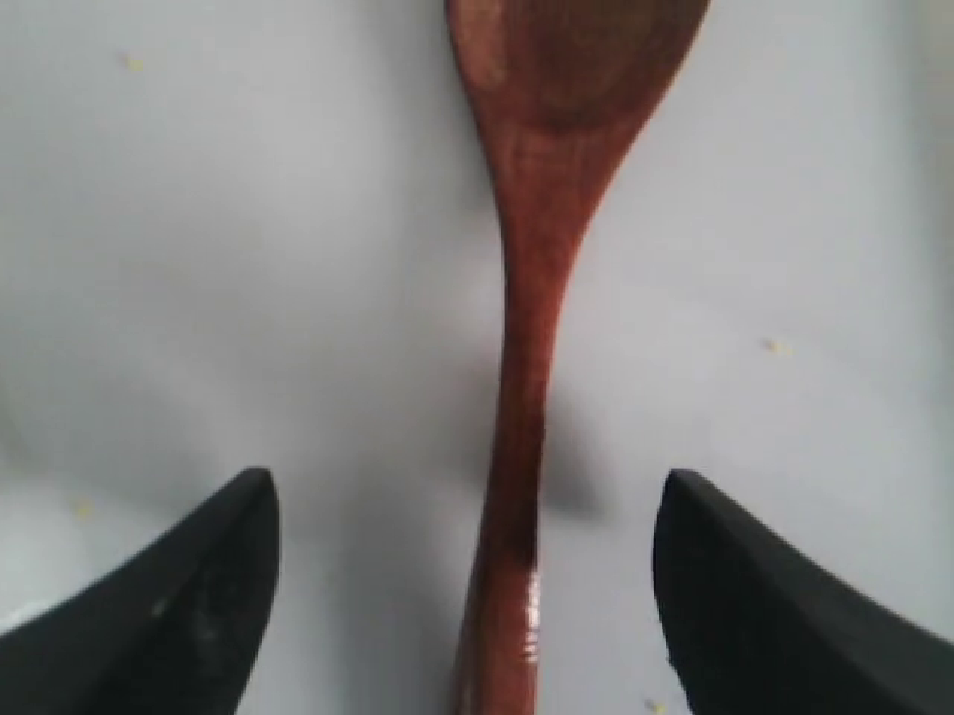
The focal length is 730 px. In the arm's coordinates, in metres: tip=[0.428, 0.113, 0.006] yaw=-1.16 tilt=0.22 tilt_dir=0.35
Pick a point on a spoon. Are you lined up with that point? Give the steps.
Spoon: at (564, 78)
Spot straight below the gripper: (470, 514)
Error right in the image ≈ 0.012 m
Error up in the image ≈ 0.071 m
Image right, in the arm's axes = (cos(yaw), sin(yaw)) = (cos(-1.16), sin(-1.16)) = (0.399, -0.917)
Image up, in the arm's axes = (-sin(yaw), cos(yaw)) = (0.917, 0.399)
Move = error right * image right + error up * image up = 0.012 * (0.399, -0.917) + 0.071 * (0.917, 0.399) = (0.070, 0.017) m
Target = tip + move = (0.428, 0.113) + (0.070, 0.017) = (0.498, 0.130) m
Distance to move = sqrt(0.070^2 + 0.017^2) = 0.072 m
Lined up (within 0.02 m)? 0.072 >= 0.02, so no
